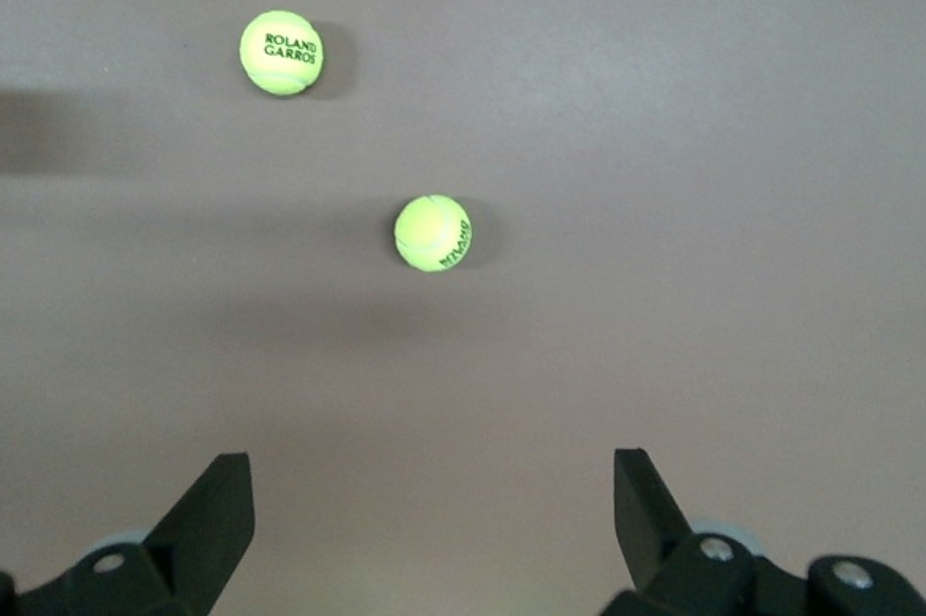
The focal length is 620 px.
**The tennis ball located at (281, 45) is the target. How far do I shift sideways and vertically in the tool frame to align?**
Left: 141mm, up: 176mm.

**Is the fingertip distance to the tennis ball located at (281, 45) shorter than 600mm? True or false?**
True.

